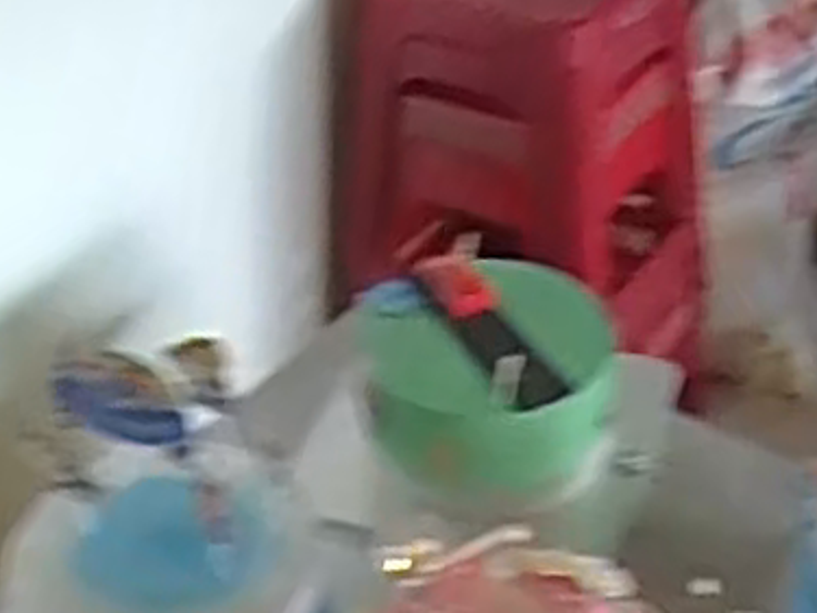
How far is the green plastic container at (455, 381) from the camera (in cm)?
116.0
